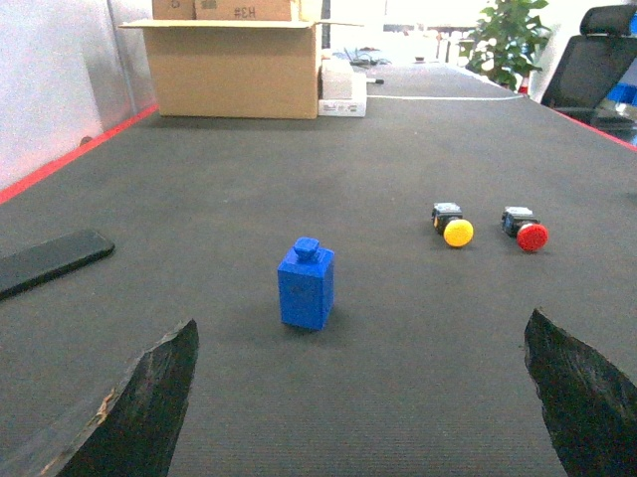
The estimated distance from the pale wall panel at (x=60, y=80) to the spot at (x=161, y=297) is 71.2 cm.
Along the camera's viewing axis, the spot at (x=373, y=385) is 36.0 cm out.
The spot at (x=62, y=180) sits 76.4 cm from the camera.
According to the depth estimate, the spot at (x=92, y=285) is 47.9 cm from the camera.
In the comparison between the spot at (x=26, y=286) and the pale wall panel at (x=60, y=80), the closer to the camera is the spot at (x=26, y=286).
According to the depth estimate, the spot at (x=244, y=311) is 44.1 cm from the camera.
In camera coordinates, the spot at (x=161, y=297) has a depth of 46.2 cm.
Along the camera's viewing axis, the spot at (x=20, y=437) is 31.2 cm out.
